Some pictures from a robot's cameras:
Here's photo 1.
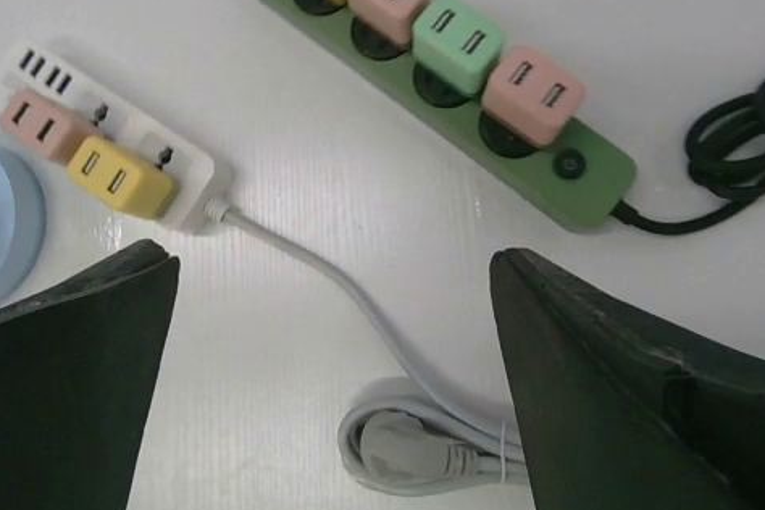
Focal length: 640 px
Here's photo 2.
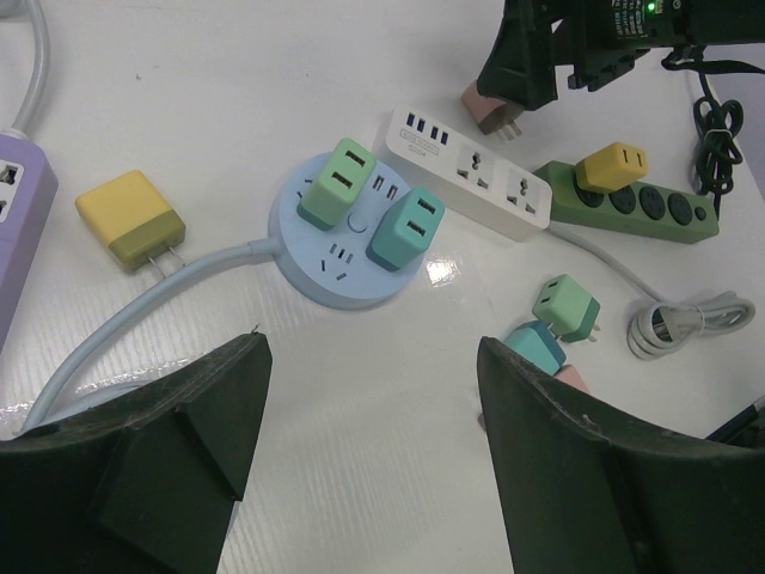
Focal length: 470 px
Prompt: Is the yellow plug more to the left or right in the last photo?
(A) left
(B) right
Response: (B)

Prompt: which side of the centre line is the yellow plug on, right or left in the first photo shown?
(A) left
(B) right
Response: (A)

